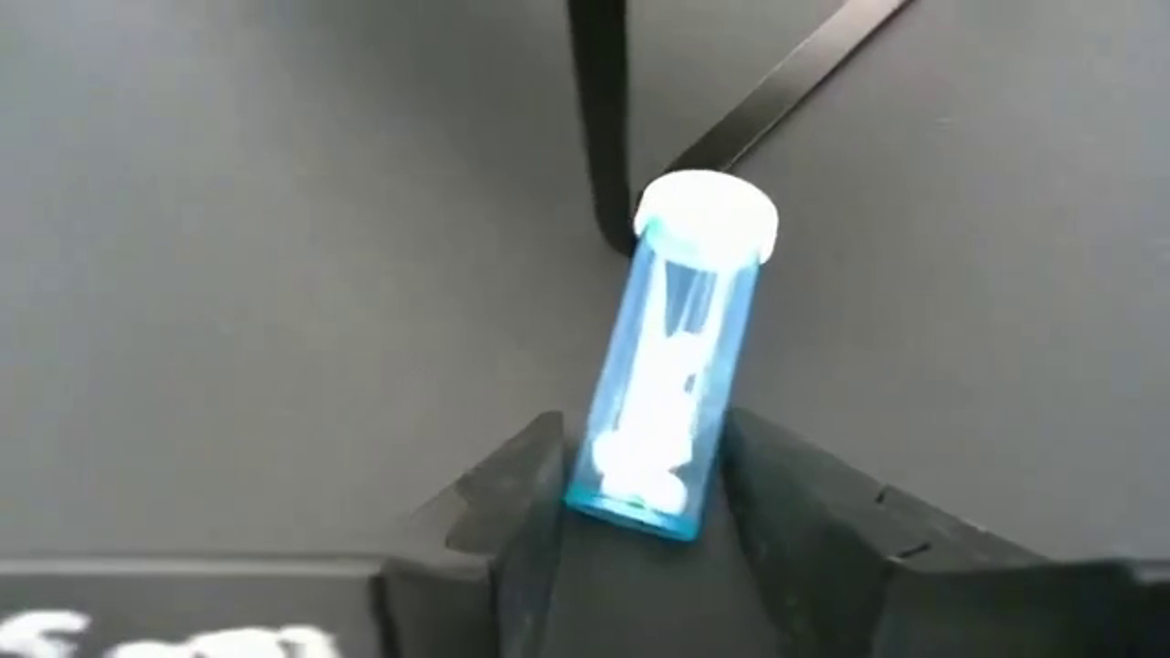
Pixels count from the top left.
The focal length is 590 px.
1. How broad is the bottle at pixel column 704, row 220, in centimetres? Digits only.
2.2
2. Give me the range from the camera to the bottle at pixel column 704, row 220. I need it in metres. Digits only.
0.104
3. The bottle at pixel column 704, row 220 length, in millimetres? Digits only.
63
